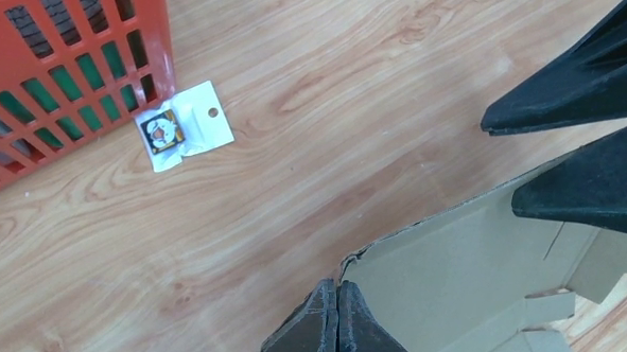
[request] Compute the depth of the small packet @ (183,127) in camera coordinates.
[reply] 34.9 cm
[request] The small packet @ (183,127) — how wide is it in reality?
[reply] 6.3 cm
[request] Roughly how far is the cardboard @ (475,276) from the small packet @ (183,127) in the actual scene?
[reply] 24.6 cm
